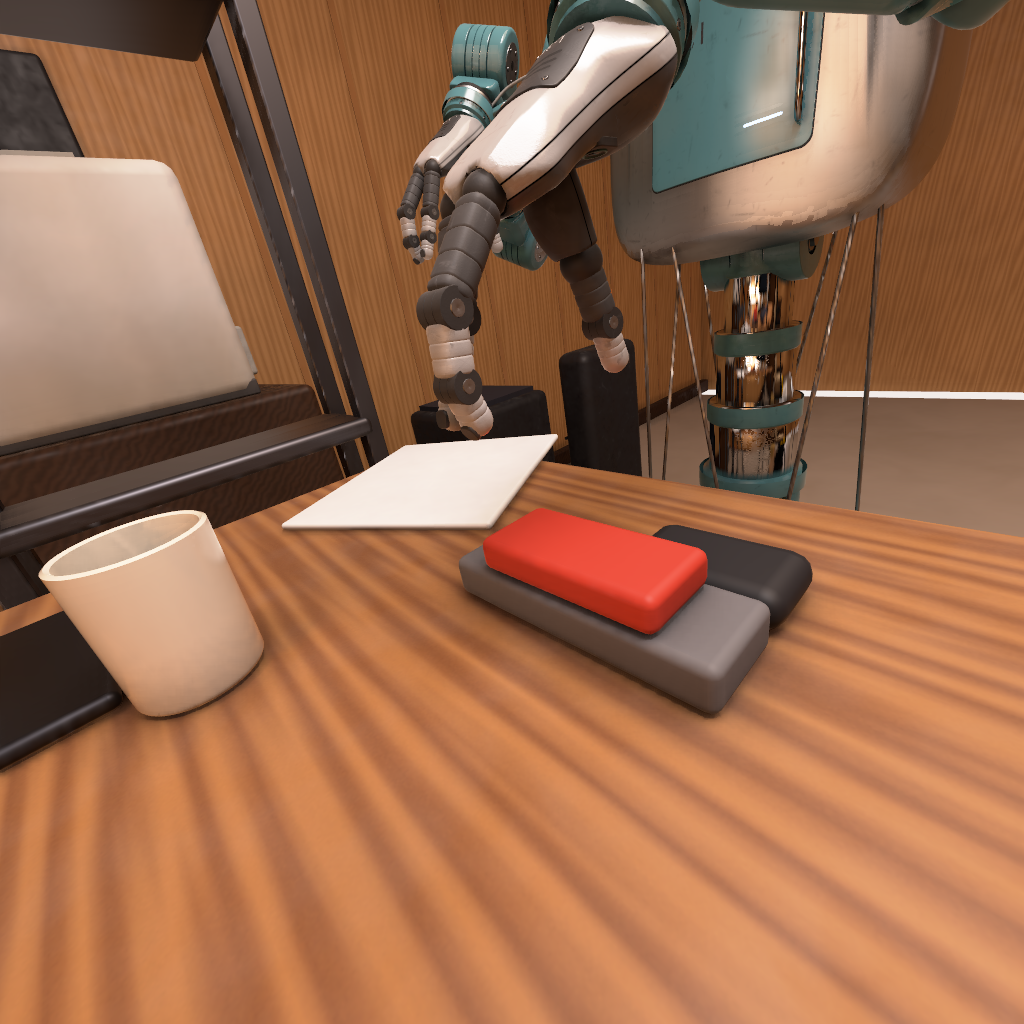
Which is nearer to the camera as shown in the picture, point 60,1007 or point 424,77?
point 60,1007

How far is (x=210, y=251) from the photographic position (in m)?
1.451

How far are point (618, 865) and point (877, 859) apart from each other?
0.265 feet

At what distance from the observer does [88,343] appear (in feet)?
2.868

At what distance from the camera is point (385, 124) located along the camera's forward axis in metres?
1.731

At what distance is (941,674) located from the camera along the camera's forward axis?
203 millimetres

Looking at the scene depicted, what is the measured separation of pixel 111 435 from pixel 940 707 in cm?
119.0

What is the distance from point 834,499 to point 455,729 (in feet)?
6.791

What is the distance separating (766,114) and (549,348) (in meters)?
2.047

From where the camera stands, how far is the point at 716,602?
0.750 ft

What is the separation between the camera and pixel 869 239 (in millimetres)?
2715

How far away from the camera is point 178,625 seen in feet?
0.806

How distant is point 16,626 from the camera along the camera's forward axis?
1.300 feet

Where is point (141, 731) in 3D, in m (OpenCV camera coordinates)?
(-0.203, 0.120, 0.256)

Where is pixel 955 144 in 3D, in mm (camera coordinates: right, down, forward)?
(2231, -1848, 2348)

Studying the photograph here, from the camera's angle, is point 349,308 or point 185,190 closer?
point 185,190

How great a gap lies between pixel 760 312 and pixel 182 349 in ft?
3.586

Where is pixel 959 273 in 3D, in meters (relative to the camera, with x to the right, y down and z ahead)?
(2.410, -1.285, 2.515)

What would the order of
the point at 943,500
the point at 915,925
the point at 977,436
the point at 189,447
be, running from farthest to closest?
the point at 977,436, the point at 943,500, the point at 189,447, the point at 915,925

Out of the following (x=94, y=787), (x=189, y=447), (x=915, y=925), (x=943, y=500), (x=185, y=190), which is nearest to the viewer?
(x=915, y=925)

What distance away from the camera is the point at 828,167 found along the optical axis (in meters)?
0.520

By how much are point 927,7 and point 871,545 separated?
327mm

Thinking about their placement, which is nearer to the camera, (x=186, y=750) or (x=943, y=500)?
(x=186, y=750)
